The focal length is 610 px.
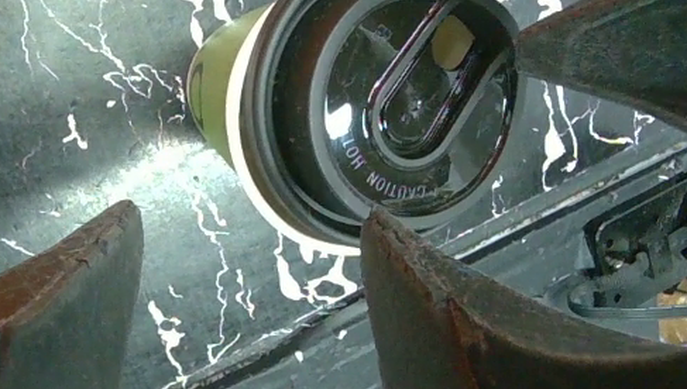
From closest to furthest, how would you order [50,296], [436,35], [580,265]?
[50,296], [436,35], [580,265]

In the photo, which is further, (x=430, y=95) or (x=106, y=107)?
(x=106, y=107)

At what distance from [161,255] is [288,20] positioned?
6.20 inches

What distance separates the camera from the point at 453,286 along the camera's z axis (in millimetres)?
98

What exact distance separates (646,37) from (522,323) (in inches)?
2.79

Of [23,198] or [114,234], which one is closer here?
[114,234]

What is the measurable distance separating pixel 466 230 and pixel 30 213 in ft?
0.76

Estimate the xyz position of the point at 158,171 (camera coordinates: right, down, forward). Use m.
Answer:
(-0.083, -0.010, 0.267)

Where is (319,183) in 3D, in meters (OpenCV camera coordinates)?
(-0.007, -0.003, 0.158)

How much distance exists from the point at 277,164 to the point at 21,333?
0.307ft

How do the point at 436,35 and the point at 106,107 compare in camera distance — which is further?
the point at 106,107

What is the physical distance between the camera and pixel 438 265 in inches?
4.24

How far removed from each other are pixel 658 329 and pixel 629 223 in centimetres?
9.3

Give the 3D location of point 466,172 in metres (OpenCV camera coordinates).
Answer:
(0.035, -0.007, 0.184)

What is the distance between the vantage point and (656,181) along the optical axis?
1.395 ft

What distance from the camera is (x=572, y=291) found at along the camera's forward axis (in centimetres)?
40.7

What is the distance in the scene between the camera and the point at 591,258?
0.41 metres

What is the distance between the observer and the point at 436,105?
173mm

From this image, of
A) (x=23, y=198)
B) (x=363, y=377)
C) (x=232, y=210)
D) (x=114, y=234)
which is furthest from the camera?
(x=363, y=377)

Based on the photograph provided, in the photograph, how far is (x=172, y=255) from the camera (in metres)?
0.28

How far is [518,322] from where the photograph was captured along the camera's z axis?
0.274 feet

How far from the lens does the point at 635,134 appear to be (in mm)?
406
